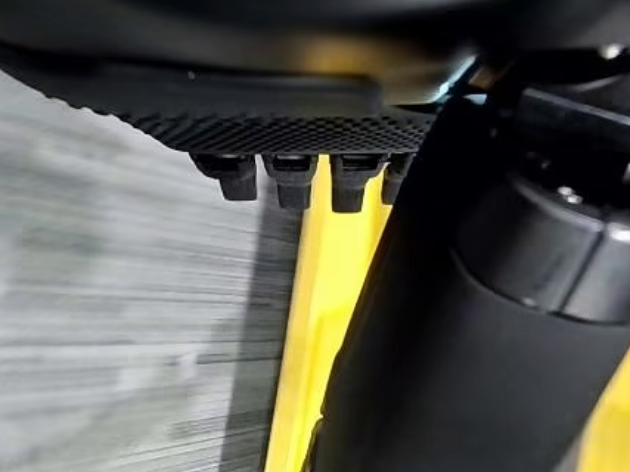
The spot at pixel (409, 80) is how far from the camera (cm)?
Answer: 6.2
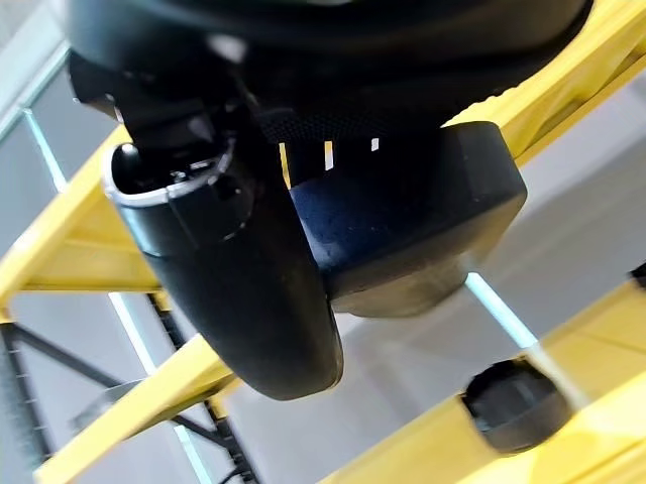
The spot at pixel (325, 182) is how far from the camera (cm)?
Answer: 8.3
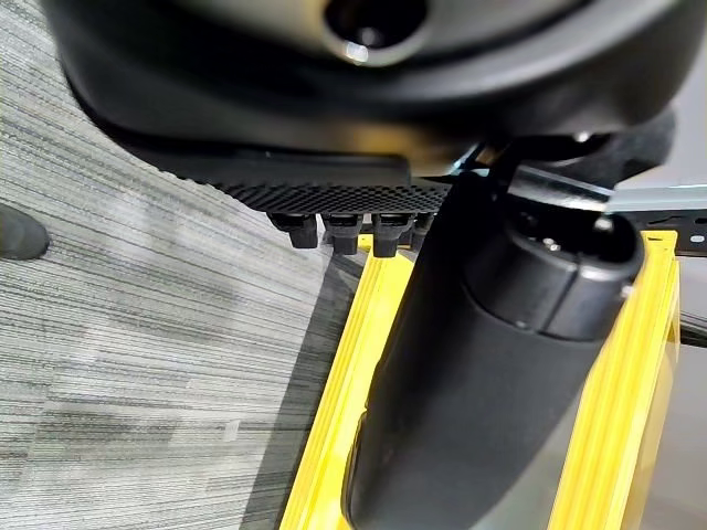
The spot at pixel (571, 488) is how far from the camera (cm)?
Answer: 34.6
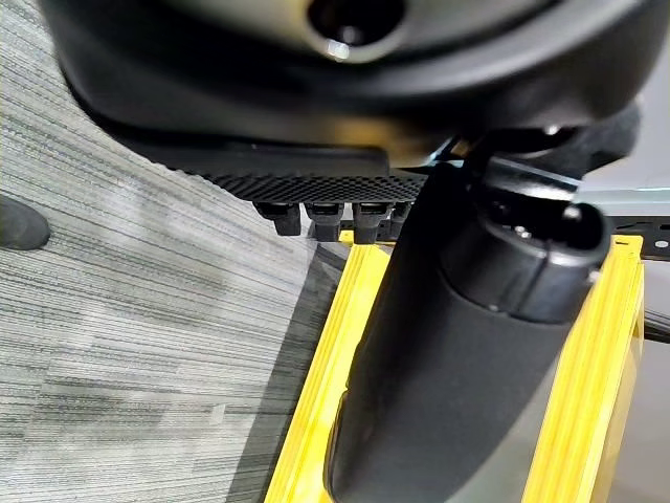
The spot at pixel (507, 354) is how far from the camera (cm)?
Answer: 6.4
